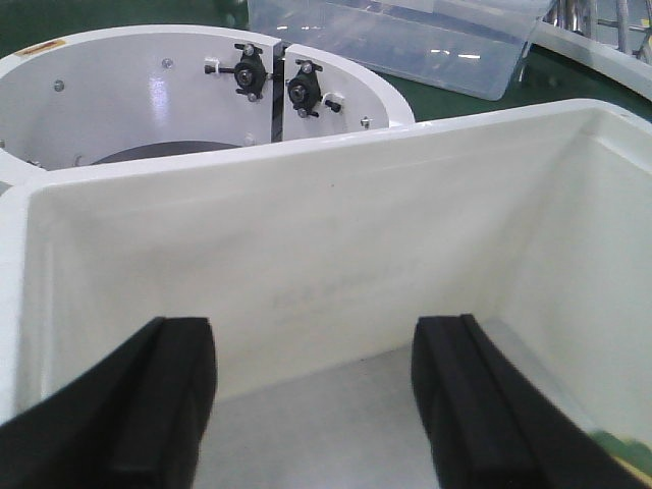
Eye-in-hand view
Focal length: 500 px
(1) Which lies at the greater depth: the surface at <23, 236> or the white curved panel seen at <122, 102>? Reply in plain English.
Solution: It would be the white curved panel seen at <122, 102>.
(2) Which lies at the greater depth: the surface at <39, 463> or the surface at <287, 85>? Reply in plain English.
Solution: It would be the surface at <287, 85>.
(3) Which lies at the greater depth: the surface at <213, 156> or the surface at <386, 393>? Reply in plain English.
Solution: It would be the surface at <386, 393>.
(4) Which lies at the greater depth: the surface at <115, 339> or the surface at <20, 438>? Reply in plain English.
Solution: It would be the surface at <115, 339>.
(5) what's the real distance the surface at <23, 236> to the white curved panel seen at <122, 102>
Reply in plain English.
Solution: Straight line: 0.794 m.
